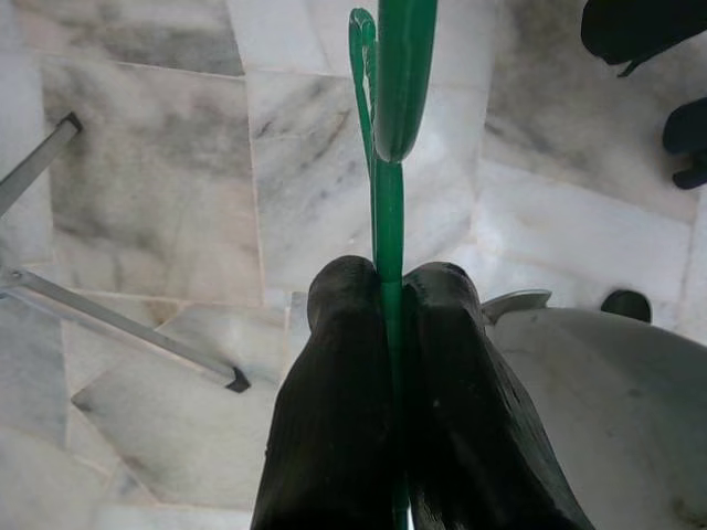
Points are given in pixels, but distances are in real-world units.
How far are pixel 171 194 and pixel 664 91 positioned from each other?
2.199ft

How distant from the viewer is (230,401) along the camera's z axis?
0.625 m

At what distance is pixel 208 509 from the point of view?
643 mm

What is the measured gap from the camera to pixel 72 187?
62.5 cm

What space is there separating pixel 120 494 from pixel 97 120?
1.777 feet

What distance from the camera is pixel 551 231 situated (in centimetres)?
58.2

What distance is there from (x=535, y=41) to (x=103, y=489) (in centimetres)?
87.7

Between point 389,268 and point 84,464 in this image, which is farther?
point 84,464

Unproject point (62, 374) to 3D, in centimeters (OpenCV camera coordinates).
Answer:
(-42.5, 15.6, 64.3)

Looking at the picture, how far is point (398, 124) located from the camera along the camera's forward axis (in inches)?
2.61

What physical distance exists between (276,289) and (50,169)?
1.207 feet

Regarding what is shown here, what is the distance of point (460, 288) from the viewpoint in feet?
0.273

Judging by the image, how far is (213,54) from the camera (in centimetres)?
60.2

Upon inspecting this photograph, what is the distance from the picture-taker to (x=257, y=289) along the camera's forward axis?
24.09 inches

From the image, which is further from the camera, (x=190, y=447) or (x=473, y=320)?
(x=190, y=447)

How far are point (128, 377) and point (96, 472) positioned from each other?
0.155 meters

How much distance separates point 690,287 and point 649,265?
0.062 metres

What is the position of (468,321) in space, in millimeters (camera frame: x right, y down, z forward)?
(18, 9, 71)

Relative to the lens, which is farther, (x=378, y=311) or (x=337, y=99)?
(x=337, y=99)

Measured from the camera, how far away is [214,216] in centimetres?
61.1

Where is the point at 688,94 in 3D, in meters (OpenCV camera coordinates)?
(0.433, -0.225, 0.569)
